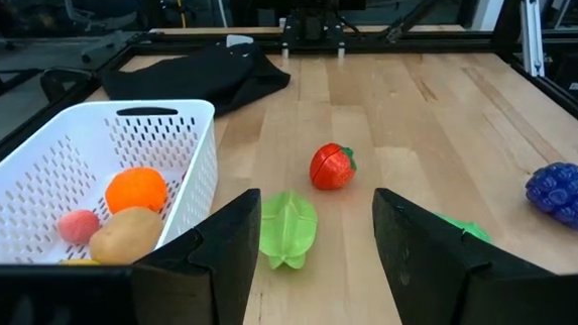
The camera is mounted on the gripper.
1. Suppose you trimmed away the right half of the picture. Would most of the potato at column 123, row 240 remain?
yes
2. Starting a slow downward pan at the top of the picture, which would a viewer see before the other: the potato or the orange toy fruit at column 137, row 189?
the orange toy fruit
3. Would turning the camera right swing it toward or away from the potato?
away from
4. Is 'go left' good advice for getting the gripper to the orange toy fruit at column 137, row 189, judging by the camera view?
yes
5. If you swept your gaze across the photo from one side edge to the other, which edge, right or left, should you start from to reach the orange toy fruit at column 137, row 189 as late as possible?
right
